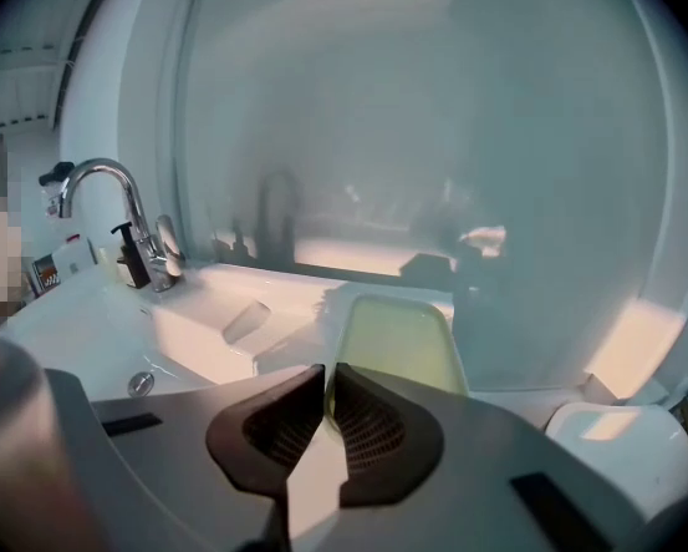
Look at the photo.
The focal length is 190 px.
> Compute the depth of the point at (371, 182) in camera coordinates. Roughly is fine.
32 centimetres
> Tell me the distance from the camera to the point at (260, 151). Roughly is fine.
34 centimetres
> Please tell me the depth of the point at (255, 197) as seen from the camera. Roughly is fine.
39 centimetres
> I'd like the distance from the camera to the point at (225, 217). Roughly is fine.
43 centimetres
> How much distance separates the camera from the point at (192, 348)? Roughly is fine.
24 centimetres
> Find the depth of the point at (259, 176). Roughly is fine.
36 centimetres
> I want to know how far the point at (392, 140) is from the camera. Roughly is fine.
28 centimetres
